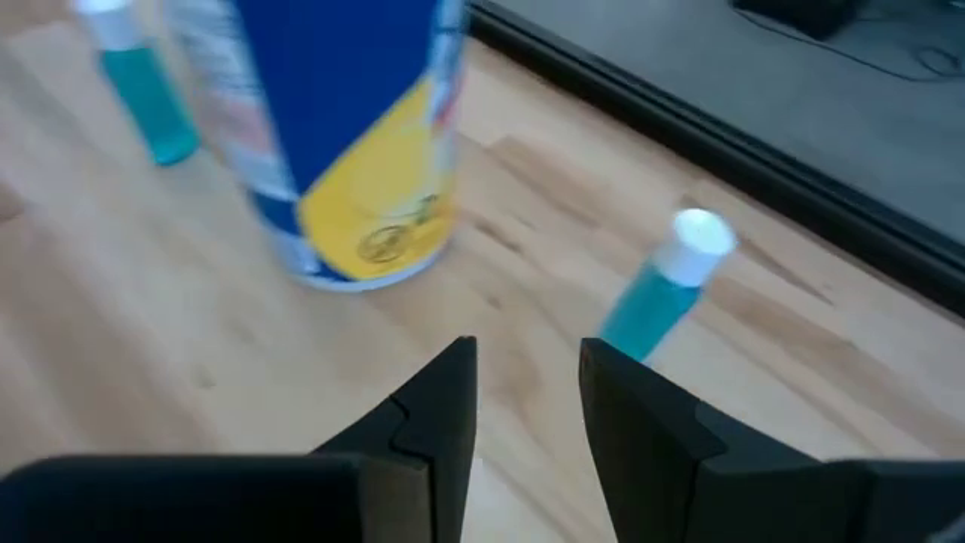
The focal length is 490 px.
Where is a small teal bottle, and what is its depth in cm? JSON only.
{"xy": [131, 67], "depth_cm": 25.3}
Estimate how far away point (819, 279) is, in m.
0.284
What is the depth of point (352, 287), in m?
0.247
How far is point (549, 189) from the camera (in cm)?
31.1
